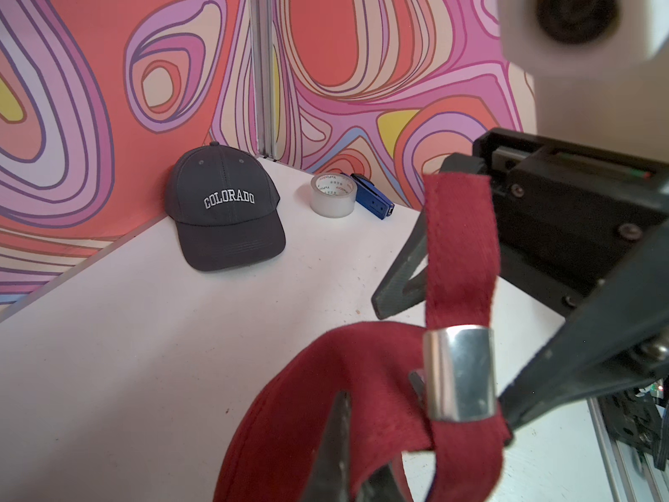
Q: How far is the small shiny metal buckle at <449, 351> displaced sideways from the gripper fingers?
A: Should be 2.6 centimeters right.
